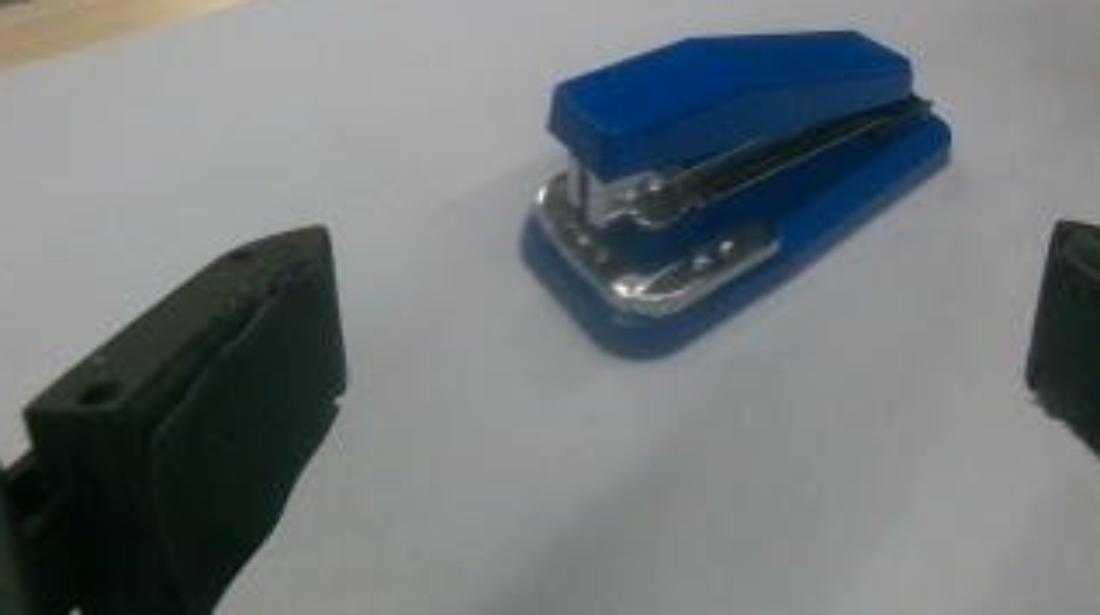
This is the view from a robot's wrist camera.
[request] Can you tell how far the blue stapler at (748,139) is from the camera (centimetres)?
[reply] 18.2 centimetres, roughly.
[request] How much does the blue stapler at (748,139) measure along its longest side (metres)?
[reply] around 0.115 metres
